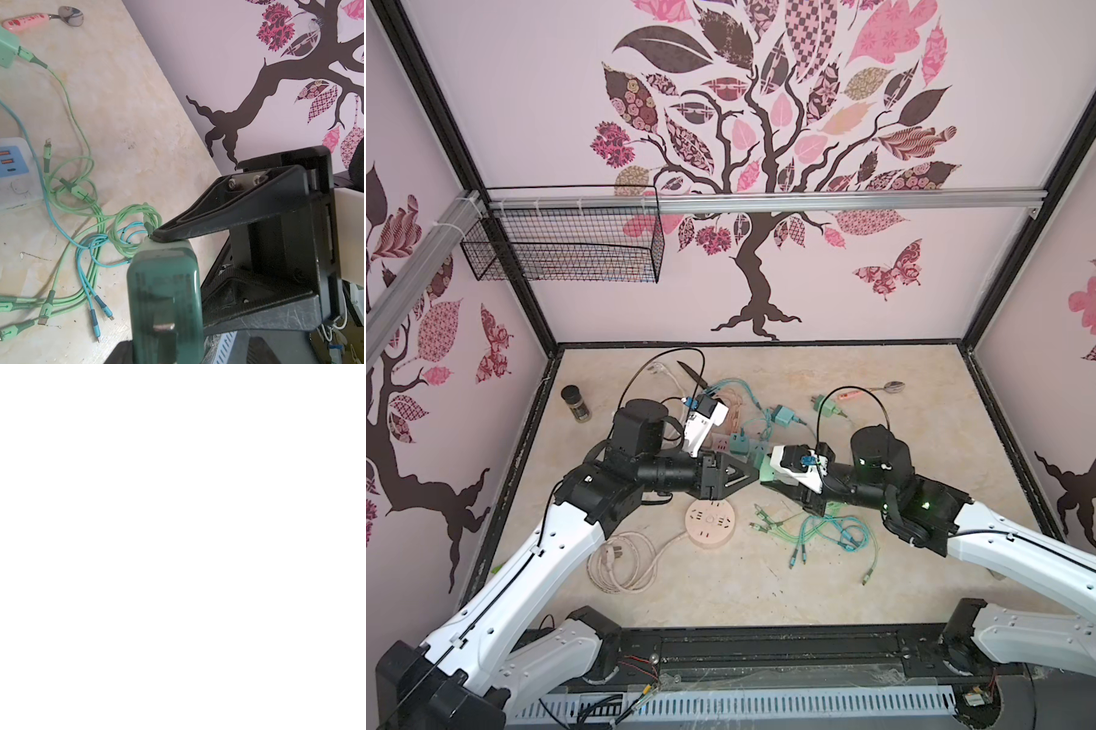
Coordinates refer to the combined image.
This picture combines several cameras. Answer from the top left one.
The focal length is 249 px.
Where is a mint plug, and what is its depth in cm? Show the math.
Location: (164, 309)
Opposite edges: (130, 308), (200, 302)
Size in the image = √((200 - 130)² + (308 - 302)²) = 70 px
Actual size ≈ 2.6 cm
Distance from the camera = focal length × actual size / size in the image = 249 × 2.6 / 70 = 9.2 cm
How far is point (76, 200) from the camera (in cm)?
36.7
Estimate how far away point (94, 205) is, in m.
0.384
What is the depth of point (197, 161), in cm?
66.3
